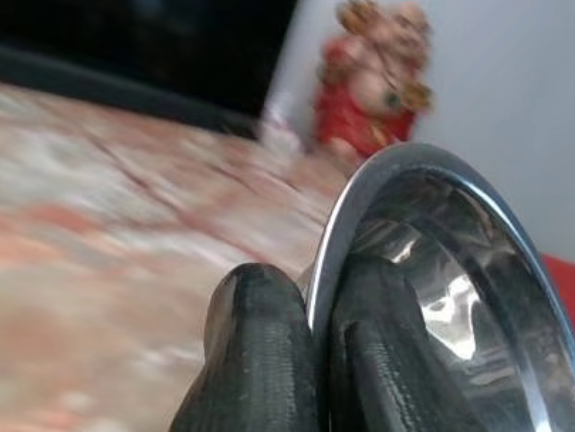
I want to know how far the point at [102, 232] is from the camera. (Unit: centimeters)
48.1 cm

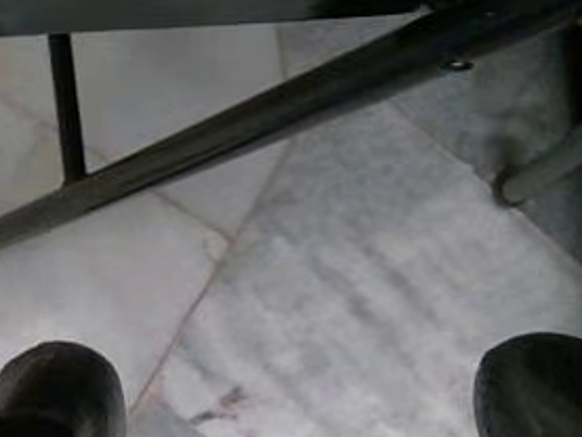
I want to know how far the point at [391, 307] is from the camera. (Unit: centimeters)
72.4 cm

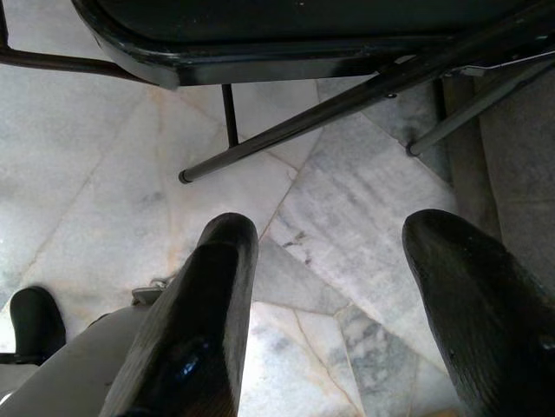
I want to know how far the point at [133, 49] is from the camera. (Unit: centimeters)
25.0 cm

